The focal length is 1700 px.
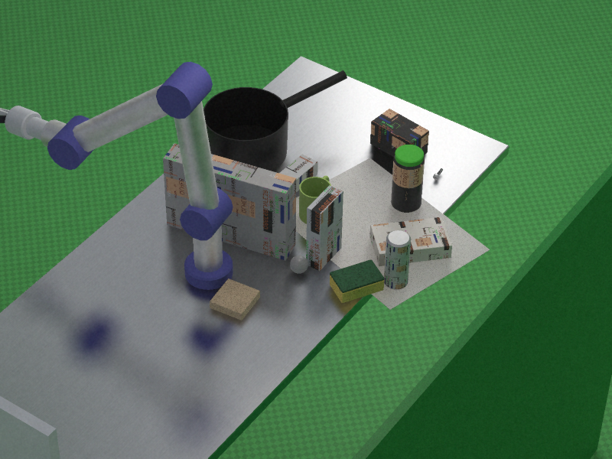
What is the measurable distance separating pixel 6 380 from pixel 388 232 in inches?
35.41

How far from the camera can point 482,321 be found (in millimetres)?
3299

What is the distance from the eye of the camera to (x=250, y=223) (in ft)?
12.274

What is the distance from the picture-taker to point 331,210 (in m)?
3.674

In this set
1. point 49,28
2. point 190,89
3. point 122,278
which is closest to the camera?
point 190,89

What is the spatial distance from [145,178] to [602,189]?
2.054 m

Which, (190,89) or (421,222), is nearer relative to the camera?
(190,89)

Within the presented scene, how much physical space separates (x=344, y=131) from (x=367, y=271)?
52.3 cm

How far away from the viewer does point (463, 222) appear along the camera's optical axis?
17.004 ft

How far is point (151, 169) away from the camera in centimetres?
535.1

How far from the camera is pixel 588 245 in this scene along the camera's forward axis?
12.091ft

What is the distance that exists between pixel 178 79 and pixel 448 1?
2810mm

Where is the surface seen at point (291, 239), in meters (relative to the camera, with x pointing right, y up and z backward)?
(-0.031, -0.021, -3.769)

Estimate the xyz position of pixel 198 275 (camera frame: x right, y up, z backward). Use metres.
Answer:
(-0.233, -0.098, -3.687)

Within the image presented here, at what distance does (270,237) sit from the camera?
3.744 m

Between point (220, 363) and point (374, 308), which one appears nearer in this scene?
point (220, 363)

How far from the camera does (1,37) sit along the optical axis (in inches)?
230.43

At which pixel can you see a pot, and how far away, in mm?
[255, 123], 4108 mm
